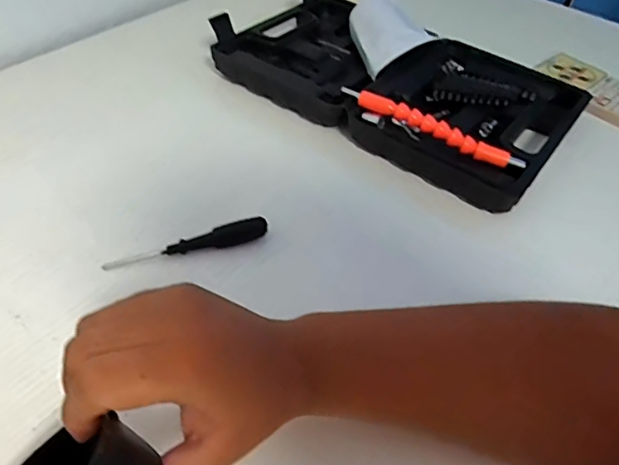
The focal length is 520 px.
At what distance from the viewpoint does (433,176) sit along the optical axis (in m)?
0.441

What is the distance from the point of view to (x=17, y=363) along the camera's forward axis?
313 mm

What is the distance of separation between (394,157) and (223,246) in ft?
0.576

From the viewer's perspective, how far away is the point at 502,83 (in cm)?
54.0

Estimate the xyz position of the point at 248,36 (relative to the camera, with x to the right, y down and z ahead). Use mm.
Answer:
(-67, -215, 560)

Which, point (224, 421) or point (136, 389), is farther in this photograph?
point (224, 421)

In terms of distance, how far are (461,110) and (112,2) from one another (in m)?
1.191

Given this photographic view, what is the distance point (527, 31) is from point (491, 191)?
58.5 centimetres

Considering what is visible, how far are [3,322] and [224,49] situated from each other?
33.3 cm

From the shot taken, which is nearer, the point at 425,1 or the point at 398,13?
the point at 398,13

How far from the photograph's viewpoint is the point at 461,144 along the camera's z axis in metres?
0.445

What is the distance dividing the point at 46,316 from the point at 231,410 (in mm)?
180

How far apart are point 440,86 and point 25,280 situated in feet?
1.352

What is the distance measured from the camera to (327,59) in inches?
22.02

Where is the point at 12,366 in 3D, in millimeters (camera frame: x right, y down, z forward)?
(-178, 80, 311)

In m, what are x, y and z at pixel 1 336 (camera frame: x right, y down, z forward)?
(-0.192, 0.065, 0.323)

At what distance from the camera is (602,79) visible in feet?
1.897

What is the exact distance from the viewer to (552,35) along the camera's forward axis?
83.0 centimetres

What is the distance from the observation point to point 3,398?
29.7 centimetres

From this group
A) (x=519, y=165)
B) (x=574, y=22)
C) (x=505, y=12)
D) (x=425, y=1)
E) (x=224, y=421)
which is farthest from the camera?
(x=425, y=1)

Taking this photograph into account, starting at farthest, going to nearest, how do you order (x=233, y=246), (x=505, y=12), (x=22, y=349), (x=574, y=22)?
(x=505, y=12) → (x=574, y=22) → (x=233, y=246) → (x=22, y=349)

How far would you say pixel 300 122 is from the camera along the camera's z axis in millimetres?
512

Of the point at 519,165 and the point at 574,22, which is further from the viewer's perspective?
the point at 574,22
